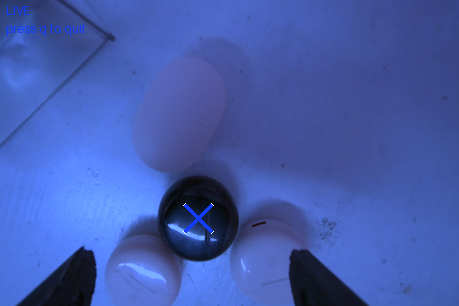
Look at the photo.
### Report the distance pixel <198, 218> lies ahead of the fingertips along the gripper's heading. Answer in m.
0.034 m

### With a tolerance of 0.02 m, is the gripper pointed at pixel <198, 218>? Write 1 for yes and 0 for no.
1

